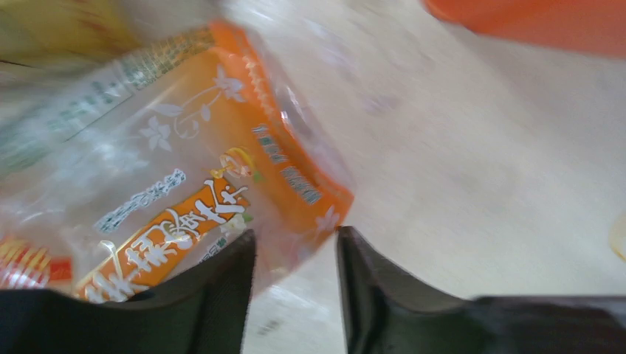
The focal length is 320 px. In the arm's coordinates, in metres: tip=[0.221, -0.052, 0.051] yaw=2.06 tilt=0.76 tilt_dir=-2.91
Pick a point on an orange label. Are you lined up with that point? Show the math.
Orange label: pixel (137, 265)
Spot straight below the gripper: (286, 212)
Gap right in the image ≈ -0.082 m
Gap up in the image ≈ -0.026 m
Image right, in the arm's axes = (cos(yaw), sin(yaw)) = (cos(2.06), sin(2.06)) = (-0.470, 0.883)
Image up, in the arm's axes = (-sin(yaw), cos(yaw)) = (-0.883, -0.470)
Move = gap right × image right + gap up × image up = -0.082 × (-0.470, 0.883) + (-0.026) × (-0.883, -0.470) = (0.061, -0.060) m
Goal = tip + move = (0.221, -0.052) + (0.061, -0.060) = (0.282, -0.112) m
Distance to move = √(0.061² + (-0.060)²) = 0.086 m
Lined up (within 0.02 m)? 0.086 ≥ 0.02, so no
